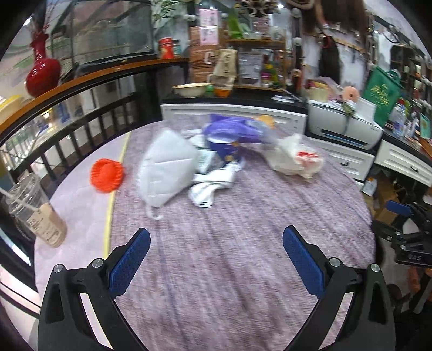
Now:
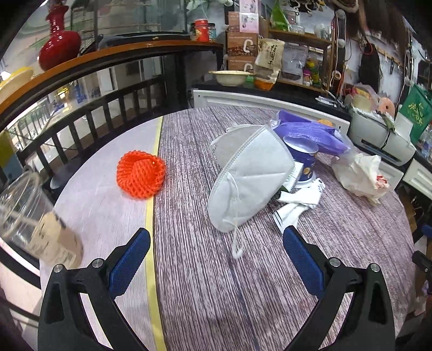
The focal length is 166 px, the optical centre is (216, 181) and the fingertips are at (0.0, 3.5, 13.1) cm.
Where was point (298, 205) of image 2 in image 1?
[211, 183]
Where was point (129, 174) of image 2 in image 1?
[98, 175]
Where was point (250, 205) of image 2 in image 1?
[167, 184]
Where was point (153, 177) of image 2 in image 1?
[114, 176]
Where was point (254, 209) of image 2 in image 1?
[172, 187]
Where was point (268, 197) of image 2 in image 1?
[182, 178]
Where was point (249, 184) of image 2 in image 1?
[162, 169]
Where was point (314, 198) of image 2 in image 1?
[225, 177]
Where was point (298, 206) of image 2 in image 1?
[211, 184]
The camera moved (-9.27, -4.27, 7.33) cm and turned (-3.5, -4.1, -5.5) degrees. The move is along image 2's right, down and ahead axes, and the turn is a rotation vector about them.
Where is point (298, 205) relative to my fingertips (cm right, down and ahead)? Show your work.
Match in image 1: (211, 183)
Lens distortion: too large to triangulate
Estimated depth ≈ 19.4 cm
Right of the camera ≈ 10.5 cm
Down from the camera ≈ 3.1 cm
Offset = (right, down, depth) − fingertips = (10.5, 3.1, 19.4) − (0.0, 3.5, 13.1) = (10.5, -0.4, 6.3) cm
Between the fingers? no
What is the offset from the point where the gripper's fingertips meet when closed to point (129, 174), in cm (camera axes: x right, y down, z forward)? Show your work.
Match in image 1: (98, 175)
Lens distortion: too large to triangulate
Estimated depth ≈ 22.9 cm
Right of the camera ≈ -13.4 cm
Down from the camera ≈ -1.1 cm
Offset = (right, down, depth) − fingertips = (-13.4, -1.1, 22.9) − (0.0, 3.5, 13.1) = (-13.4, -4.6, 9.8) cm
Between the fingers? no
